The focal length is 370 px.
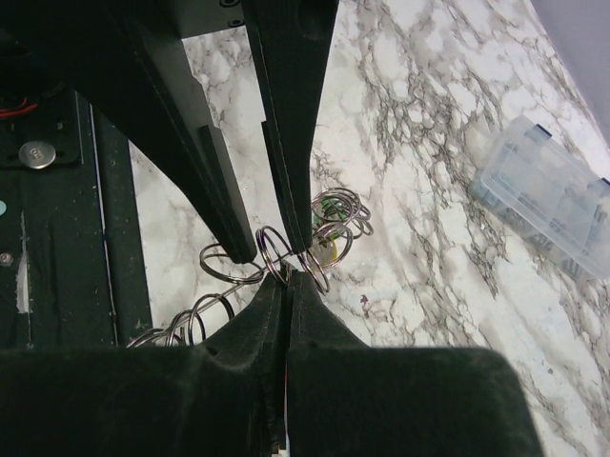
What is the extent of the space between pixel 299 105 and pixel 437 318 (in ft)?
1.235

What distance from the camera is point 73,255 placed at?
1.096 ft

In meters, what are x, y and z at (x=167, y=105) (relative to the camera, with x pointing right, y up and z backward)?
(-0.032, 0.028, -0.083)

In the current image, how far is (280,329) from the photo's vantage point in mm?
90

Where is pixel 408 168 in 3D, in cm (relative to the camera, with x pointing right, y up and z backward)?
(12.6, 7.8, -47.0)

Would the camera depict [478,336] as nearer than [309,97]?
No

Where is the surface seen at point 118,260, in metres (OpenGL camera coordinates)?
(-0.176, -0.027, -0.345)

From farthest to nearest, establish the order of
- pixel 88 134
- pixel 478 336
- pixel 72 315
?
pixel 478 336 → pixel 88 134 → pixel 72 315

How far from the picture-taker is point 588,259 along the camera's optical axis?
45.7cm

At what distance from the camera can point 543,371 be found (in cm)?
42.9

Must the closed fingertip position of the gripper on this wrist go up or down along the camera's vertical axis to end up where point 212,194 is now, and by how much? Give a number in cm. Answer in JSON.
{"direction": "up", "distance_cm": 3.0}

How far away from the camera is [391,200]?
17.61 inches

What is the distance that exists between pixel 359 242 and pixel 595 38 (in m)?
0.563

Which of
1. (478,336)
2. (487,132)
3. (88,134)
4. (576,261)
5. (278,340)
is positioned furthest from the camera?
(487,132)

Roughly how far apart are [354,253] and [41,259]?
29.8 centimetres

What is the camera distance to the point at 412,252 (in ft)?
1.416

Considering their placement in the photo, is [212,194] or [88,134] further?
[88,134]

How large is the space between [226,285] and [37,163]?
0.209 meters

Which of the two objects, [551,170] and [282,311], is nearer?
[282,311]

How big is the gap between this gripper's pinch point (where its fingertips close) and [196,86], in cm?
7.8

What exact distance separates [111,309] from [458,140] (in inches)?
18.37

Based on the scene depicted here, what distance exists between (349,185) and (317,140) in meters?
0.066

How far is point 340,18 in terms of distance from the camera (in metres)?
0.525

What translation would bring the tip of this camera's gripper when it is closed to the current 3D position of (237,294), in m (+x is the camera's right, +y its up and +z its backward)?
(-0.062, -0.042, -0.212)

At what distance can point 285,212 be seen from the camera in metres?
0.116

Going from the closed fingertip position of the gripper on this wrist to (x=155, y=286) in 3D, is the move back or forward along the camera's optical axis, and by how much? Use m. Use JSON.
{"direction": "forward", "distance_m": 0.196}

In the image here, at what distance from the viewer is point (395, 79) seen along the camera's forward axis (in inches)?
20.29
